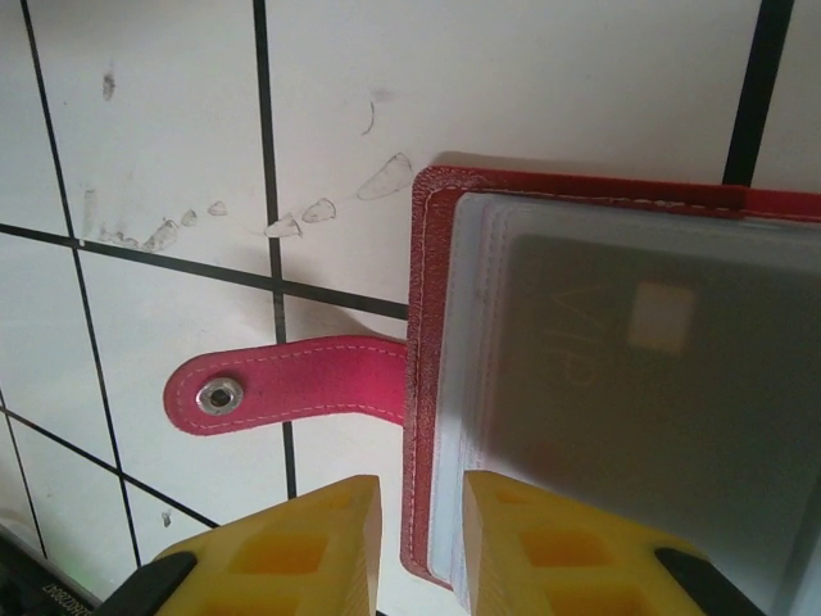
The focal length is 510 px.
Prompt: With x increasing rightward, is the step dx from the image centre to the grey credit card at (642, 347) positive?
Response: yes

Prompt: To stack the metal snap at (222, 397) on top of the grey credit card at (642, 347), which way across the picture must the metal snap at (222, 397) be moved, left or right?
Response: right

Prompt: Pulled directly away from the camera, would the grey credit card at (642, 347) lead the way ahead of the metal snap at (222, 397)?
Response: no

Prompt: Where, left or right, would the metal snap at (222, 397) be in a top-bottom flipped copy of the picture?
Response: left

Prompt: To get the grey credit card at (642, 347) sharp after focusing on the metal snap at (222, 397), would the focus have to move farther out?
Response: no

